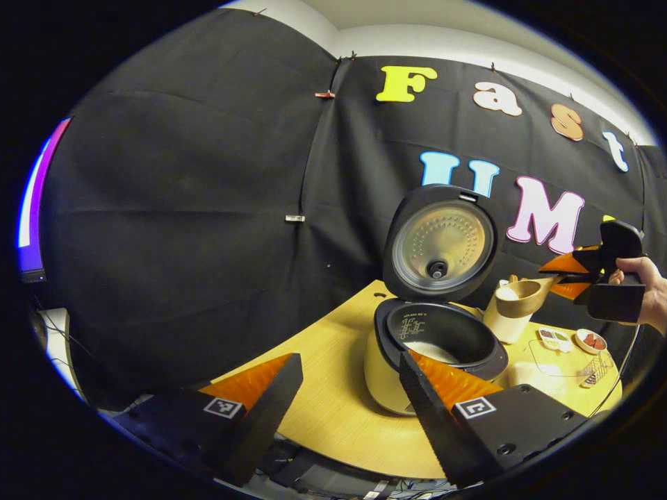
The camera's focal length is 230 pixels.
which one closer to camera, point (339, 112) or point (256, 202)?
point (256, 202)

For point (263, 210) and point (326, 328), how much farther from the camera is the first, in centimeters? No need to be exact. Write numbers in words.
twenty-nine centimetres

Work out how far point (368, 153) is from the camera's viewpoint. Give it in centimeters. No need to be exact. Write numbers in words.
eighty-nine centimetres

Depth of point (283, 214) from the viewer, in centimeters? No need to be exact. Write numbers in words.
ninety-three centimetres

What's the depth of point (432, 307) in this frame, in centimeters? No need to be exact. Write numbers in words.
forty-one centimetres

